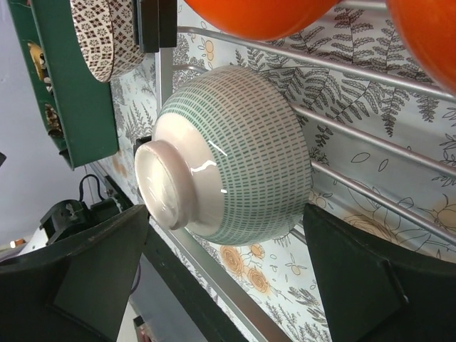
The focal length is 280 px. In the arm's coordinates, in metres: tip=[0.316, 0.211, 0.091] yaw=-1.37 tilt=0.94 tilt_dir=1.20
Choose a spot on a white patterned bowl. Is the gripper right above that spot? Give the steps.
White patterned bowl: at (222, 170)
Going straight down, the gripper lands at: (225, 210)
Gap right in the picture ≈ 0.009 m
Gap up in the picture ≈ 0.028 m
Picture right, in the arm's axes = (cos(yaw), sin(yaw)) = (cos(-1.37), sin(-1.37)) = (0.199, -0.980)
Picture up, in the arm's axes = (-sin(yaw), cos(yaw)) = (0.980, 0.199)
Move = gap right × picture right + gap up × picture up = 0.009 × (0.199, -0.980) + 0.028 × (0.980, 0.199) = (0.029, -0.003) m
Target = tip + move = (0.316, 0.211) + (0.029, -0.003) = (0.345, 0.208) m
Length of the move = √(0.029² + (-0.003)²) = 0.029 m
Lined up (within 0.02 m)? 0.029 ≥ 0.02, so no
